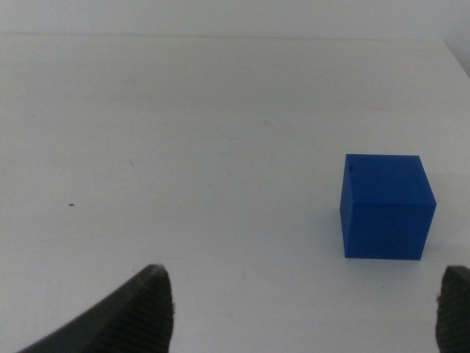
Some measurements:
The distance from the fingertips to the blue cube at <387, 197> is 16.7 cm.
